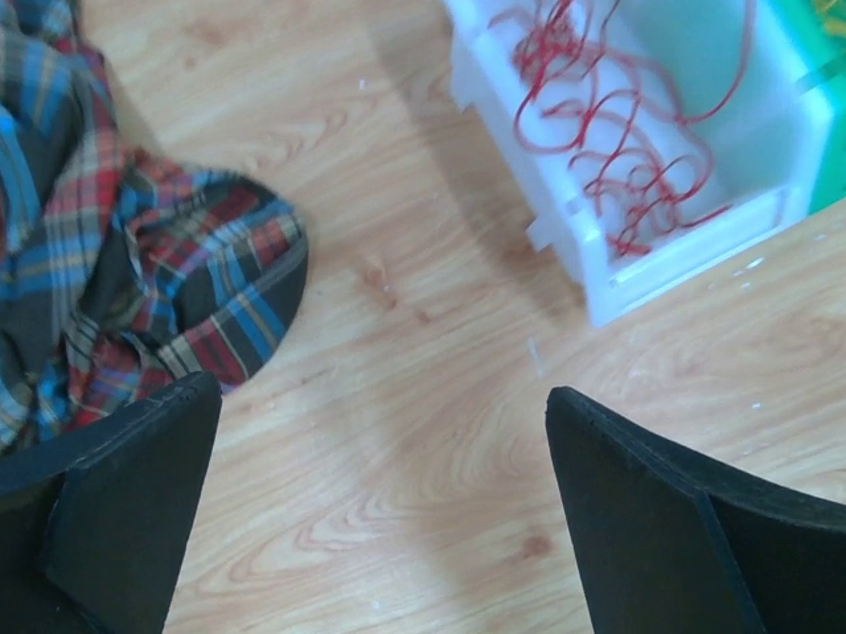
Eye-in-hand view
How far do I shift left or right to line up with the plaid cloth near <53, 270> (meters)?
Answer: left 0.154 meters
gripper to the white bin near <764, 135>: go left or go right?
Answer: right
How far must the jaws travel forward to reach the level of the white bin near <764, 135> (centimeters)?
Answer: 16.2 centimeters
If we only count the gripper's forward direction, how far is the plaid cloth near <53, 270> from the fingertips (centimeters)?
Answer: 10.3 centimeters
